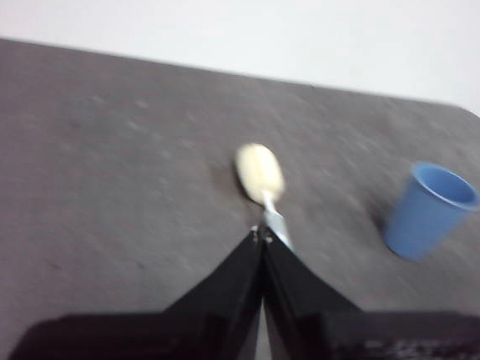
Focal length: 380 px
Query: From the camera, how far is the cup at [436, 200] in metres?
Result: 0.435 meters.
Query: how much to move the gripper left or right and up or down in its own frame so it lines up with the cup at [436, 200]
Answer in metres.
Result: Right by 0.198 meters / down by 0.121 meters.
